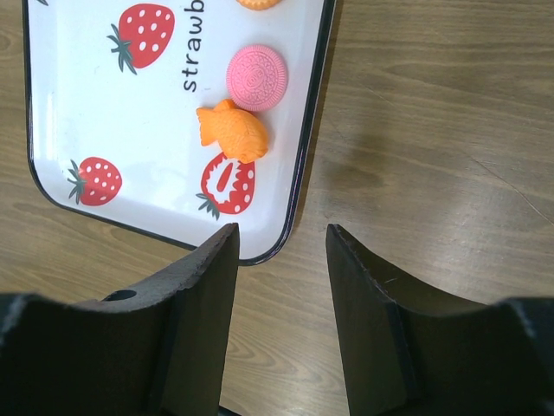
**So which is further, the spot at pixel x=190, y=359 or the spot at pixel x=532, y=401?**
spot at pixel x=190, y=359

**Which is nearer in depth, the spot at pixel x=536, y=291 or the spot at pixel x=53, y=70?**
spot at pixel x=536, y=291

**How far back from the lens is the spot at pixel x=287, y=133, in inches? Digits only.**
9.4

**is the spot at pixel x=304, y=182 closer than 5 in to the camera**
No.

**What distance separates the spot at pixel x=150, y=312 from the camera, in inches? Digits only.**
2.4

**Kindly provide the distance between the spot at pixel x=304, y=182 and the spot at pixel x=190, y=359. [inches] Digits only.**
7.2

